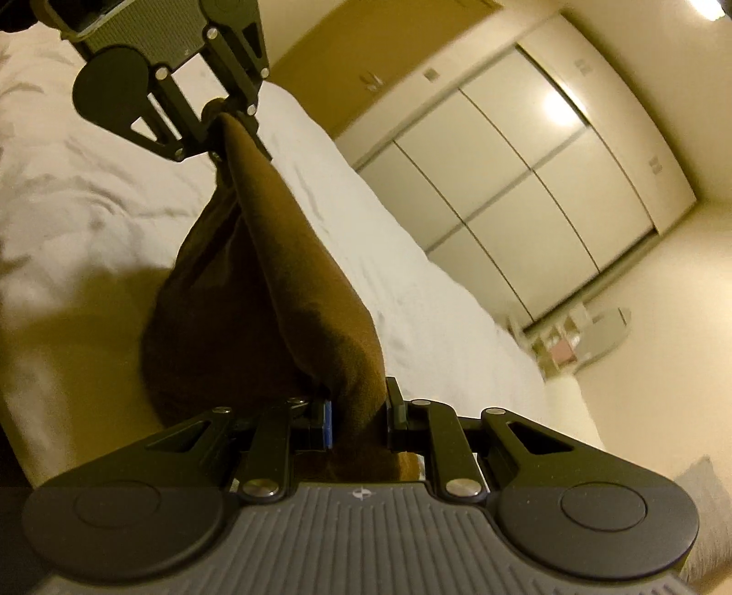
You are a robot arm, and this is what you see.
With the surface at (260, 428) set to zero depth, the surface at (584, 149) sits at 1.83 meters.
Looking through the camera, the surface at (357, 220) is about 1.04 meters away.
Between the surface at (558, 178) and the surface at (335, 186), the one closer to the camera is the surface at (335, 186).
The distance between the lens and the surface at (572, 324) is 2.09 meters.
